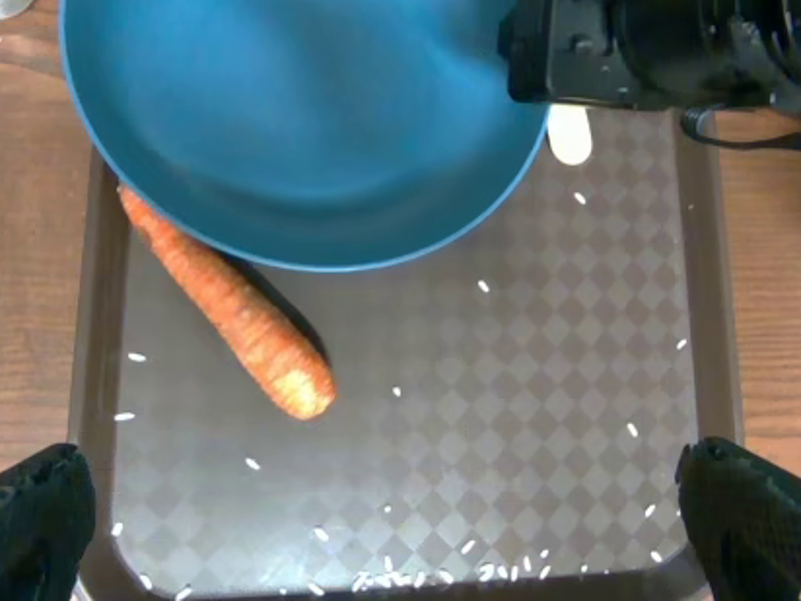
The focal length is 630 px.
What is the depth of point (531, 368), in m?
0.30
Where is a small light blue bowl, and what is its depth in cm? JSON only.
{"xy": [288, 69], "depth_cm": 29.7}
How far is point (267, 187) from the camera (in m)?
0.28
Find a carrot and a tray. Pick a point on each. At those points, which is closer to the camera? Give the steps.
Carrot: at (284, 364), depth ≈ 24.8 cm
Tray: at (529, 351), depth ≈ 30.0 cm
Compare the depths: 24.8 < 30.0
Closer: carrot
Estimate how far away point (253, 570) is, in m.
0.26
